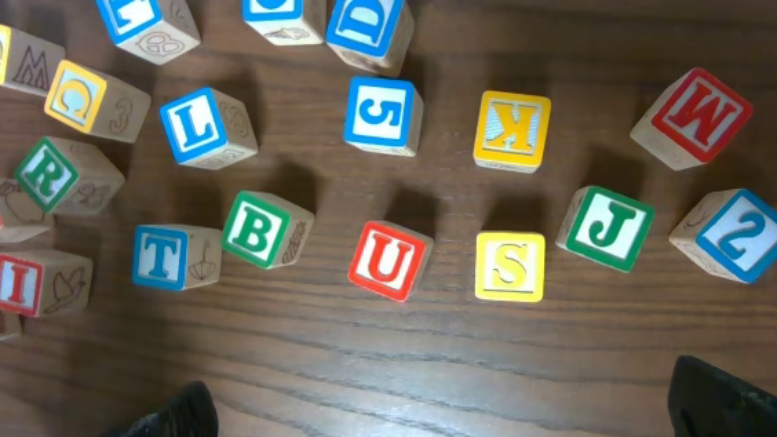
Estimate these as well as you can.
If a sideways scanning beam hits the yellow-topped end cube at pixel (79,88) after the yellow cube at pixel (510,252), is it travelling toward the left or right?
Left.
Starting from the middle of the photo, should the arm slide right or left to avoid the green-topped cube at pixel (605,228)?
Left.
Cutting the photo along a vertical line between the yellow-topped end cube at pixel (79,88) and the green-topped cube at pixel (605,228), which half, right or left, would the yellow-topped end cube at pixel (79,88) end up in?
Left.
